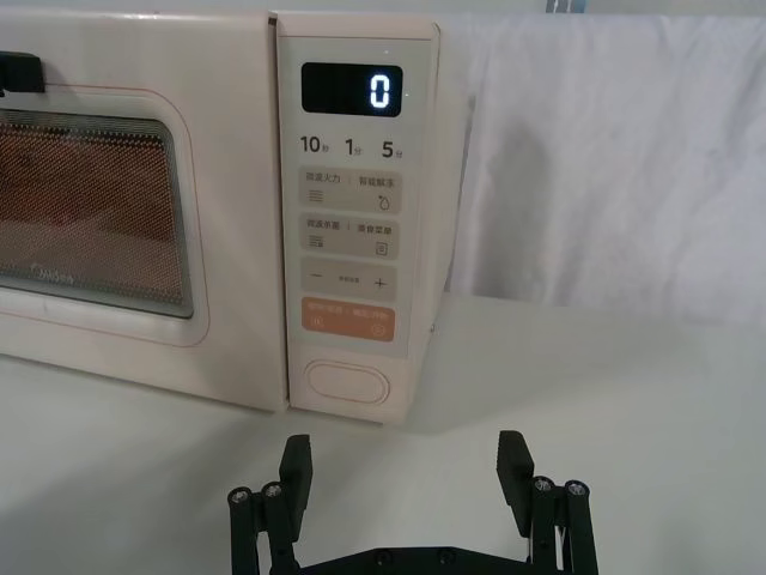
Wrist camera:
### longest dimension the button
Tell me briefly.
The maximum extent of the button is roughly 6 cm.

